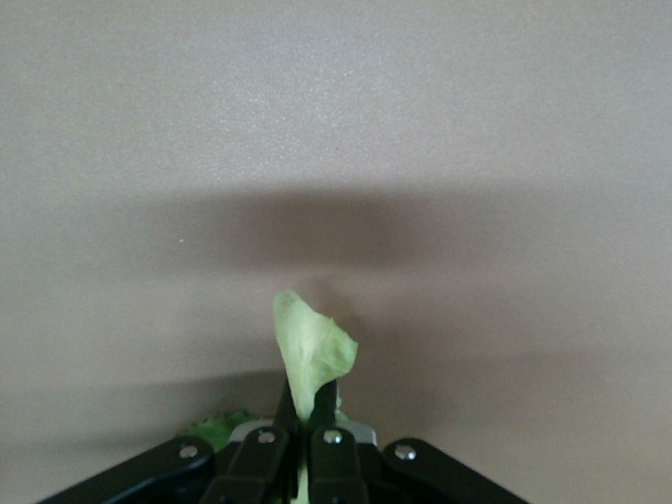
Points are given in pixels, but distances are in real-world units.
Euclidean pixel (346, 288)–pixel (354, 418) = 0.05 m
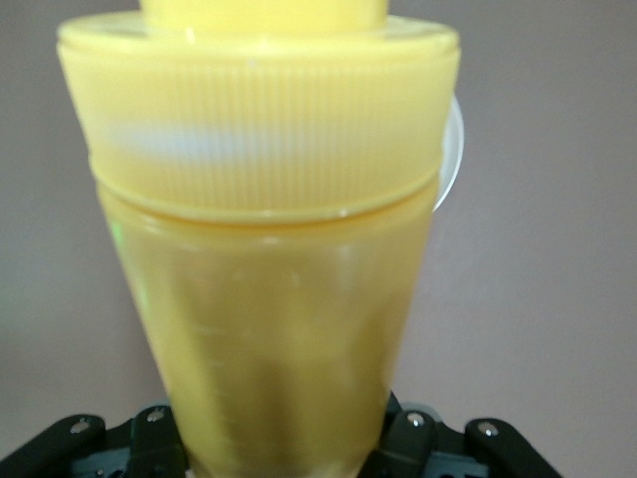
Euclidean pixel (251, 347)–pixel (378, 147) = 0.10 m
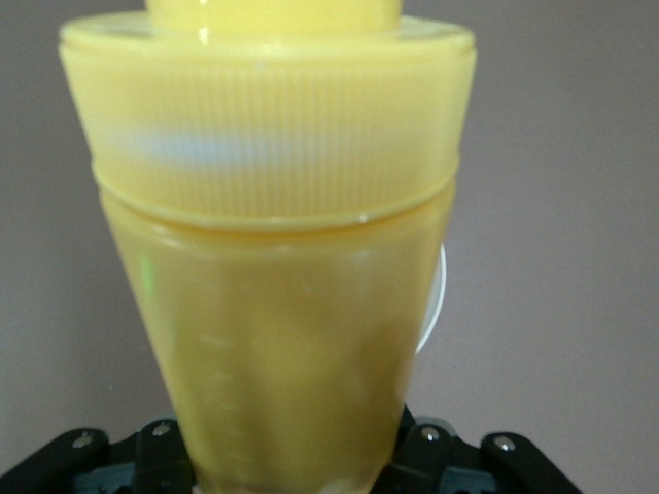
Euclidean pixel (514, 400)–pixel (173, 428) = 0.28 m
